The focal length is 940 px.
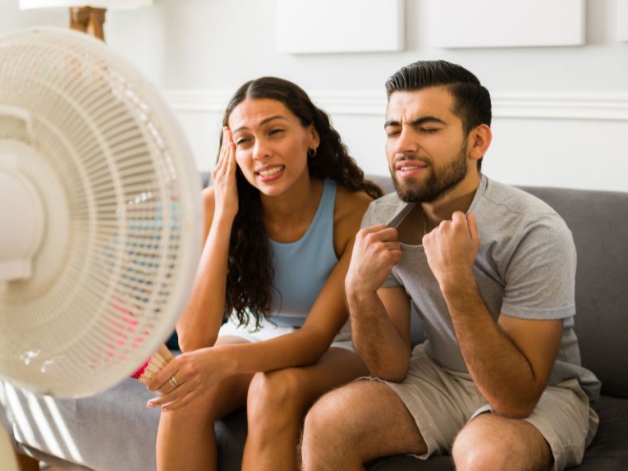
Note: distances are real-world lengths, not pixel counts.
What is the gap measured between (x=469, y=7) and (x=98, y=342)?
1.90 metres

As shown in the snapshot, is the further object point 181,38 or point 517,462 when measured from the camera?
point 181,38

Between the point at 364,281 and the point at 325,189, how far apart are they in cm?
46

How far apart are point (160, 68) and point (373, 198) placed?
144cm

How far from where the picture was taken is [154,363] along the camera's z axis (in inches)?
50.9

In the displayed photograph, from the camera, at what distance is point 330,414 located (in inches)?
67.6

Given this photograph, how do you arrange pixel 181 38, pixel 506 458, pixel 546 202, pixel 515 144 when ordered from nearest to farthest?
pixel 506 458 → pixel 546 202 → pixel 515 144 → pixel 181 38

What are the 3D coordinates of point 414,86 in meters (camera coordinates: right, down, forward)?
(0.19, -0.29, 1.80)

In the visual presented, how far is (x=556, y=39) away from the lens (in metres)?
2.40

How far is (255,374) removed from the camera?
1932 mm

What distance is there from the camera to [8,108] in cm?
92

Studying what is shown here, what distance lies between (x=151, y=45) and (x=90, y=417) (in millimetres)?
1629

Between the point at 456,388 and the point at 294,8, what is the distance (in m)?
1.52

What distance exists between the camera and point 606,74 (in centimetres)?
237

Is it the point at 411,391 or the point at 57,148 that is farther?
the point at 411,391

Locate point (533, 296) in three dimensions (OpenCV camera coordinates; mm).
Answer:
(390, 109, 1667)

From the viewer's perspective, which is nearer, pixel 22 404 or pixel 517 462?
pixel 517 462

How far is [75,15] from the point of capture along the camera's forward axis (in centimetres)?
304

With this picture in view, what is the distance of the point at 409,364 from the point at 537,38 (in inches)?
39.6

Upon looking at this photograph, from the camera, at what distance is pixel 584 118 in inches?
95.3

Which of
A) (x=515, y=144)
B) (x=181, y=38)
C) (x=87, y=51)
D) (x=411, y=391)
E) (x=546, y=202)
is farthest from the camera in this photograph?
(x=181, y=38)

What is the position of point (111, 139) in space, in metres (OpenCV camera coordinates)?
(-0.19, -0.09, 0.87)

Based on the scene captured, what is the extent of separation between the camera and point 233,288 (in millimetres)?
2170
